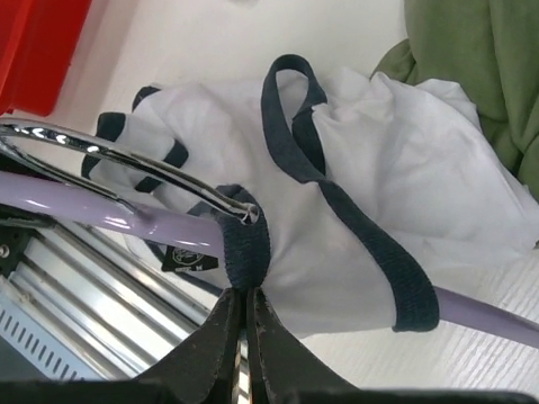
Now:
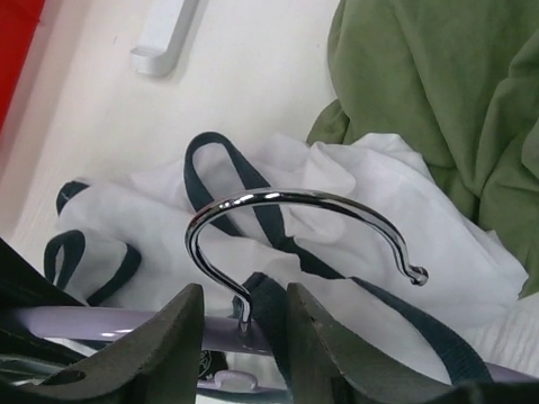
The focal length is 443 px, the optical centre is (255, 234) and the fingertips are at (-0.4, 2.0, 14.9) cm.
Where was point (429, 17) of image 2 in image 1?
out of view
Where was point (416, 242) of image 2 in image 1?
[453, 180]
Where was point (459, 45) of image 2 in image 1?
[538, 3]
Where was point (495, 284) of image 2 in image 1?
[517, 230]
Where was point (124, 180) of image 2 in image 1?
[195, 89]
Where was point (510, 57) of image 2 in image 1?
out of view
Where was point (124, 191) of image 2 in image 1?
[193, 98]
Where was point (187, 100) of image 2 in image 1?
[262, 22]
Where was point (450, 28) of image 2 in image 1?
out of view
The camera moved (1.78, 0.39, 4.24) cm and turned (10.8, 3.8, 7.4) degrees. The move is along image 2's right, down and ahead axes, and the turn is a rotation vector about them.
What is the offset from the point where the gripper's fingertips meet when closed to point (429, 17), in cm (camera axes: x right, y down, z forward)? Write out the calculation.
In image 1: out of view, so can't triangulate
Depth ~ 26.2 cm
Right of the camera ~ 10.4 cm
Down from the camera ~ -13.0 cm
From the fingertips = (right, down, depth) - fingertips = (10.4, -13.0, 26.2) - (-0.4, 2.0, 14.9) = (10.8, -15.0, 11.3) cm
Between the fingers? no
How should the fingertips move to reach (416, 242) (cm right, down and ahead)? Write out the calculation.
In image 1: (453, 180)
Lens distortion: small
With the camera's turn undone = (453, 180) rotated by (-10.8, -3.8, -7.4) degrees = (414, 242)
Disparity in x = 414 - 416 = -2 px, too small to triangulate
Depth ~ 25.1 cm
Right of the camera = (x - centre x) * depth / focal length = (416 - 255) * 25.1 / 443 = 9.1 cm
Down from the camera = (y - centre y) * depth / focal length = (242 - 234) * 25.1 / 443 = 0.5 cm
From the fingertips = (right, down, depth) - fingertips = (9.1, 0.5, 25.1) - (-0.4, 2.0, 14.9) = (9.5, -1.5, 10.2) cm
Between the fingers? no
